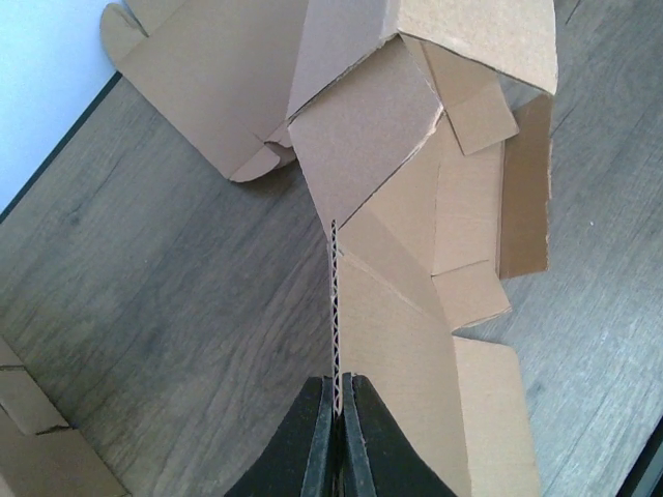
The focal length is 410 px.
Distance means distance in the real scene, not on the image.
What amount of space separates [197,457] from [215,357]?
95 millimetres

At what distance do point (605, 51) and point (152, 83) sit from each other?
528 mm

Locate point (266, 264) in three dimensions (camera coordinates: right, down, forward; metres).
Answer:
(-0.073, 0.013, 0.430)

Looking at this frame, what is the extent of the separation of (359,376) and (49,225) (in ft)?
1.812

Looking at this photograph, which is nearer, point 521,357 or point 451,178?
point 521,357

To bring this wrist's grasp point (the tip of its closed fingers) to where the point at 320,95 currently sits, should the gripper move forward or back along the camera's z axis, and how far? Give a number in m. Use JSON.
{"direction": "forward", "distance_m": 0.064}

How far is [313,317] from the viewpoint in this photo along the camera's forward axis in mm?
406

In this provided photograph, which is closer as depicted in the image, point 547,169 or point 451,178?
point 547,169

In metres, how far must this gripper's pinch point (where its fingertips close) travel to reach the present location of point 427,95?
0.093

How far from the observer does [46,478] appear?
34.1 centimetres

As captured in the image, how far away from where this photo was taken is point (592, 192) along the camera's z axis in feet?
1.264

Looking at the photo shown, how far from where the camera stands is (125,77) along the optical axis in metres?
0.532

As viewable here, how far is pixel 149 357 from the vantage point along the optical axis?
1.408ft

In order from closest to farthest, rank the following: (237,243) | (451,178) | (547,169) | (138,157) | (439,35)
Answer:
(439,35) → (547,169) → (451,178) → (237,243) → (138,157)

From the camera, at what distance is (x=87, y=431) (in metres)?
0.421

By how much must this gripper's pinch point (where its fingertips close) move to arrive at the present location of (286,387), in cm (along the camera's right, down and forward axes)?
(-4.8, 9.7, 29.8)

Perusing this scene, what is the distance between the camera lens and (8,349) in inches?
18.13

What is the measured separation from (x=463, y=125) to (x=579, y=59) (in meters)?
0.154

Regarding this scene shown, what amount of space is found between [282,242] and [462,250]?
184 mm

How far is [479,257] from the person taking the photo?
37.7 centimetres

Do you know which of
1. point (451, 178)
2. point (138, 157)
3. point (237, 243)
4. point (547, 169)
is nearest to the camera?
point (547, 169)

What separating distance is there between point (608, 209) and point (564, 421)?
0.651ft

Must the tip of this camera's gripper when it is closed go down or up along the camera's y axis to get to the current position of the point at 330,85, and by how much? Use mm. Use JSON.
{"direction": "up", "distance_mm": 98}

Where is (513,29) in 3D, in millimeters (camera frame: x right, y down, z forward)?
(59, -74, 134)

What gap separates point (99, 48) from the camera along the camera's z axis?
21.12 inches

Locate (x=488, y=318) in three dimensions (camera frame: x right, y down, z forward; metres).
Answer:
(0.137, 0.060, 0.364)
